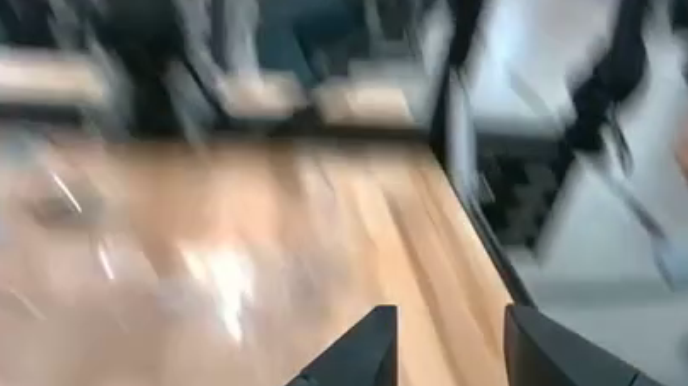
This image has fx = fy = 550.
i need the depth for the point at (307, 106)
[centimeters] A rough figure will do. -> 71 cm
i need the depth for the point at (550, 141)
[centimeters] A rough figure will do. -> 80 cm
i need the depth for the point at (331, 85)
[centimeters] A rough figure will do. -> 70 cm
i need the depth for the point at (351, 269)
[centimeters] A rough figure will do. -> 55 cm
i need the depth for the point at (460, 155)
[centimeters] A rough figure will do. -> 69 cm
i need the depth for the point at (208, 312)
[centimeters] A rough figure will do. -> 48 cm
